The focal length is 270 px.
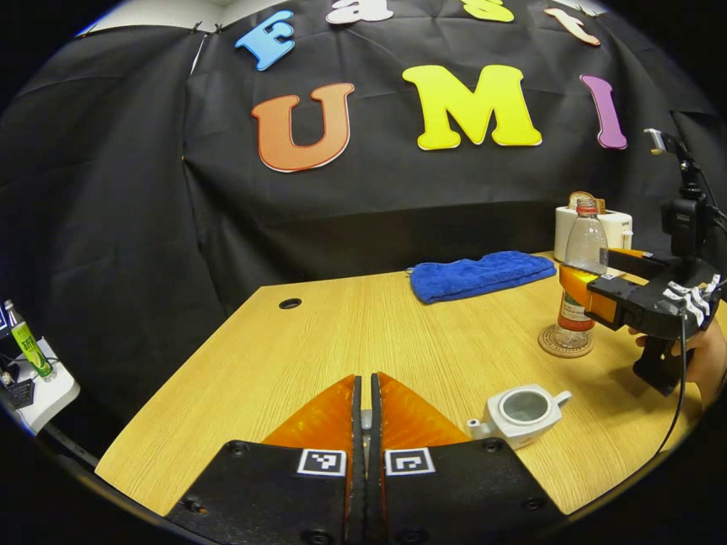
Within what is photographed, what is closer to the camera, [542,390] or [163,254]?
[542,390]

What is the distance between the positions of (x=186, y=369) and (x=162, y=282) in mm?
413

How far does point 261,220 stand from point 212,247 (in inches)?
8.01

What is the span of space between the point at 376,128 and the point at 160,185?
0.64m

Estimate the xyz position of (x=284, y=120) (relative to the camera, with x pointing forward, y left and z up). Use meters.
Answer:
(0.629, 0.228, 0.491)

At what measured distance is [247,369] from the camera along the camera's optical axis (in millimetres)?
359

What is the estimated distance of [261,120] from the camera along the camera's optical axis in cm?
63.2

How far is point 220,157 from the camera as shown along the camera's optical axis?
2.161 feet

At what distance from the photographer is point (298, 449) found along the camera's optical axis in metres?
0.07

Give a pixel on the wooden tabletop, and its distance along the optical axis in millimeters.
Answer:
[338,346], 414 millimeters

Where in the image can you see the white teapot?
(521, 414)

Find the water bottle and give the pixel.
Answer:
(587, 237)

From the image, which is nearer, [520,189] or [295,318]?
[295,318]

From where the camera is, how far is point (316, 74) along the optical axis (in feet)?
1.90

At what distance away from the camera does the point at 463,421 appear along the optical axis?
0.751 ft

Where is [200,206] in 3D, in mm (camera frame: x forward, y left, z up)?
(701, 504, 227)

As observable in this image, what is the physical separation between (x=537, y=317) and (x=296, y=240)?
0.62 m

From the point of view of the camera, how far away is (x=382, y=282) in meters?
0.67

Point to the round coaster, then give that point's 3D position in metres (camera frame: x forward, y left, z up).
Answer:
[565,342], at (0.287, -0.281, -0.113)

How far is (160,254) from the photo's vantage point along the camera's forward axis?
603mm

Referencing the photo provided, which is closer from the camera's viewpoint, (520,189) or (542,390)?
(542,390)
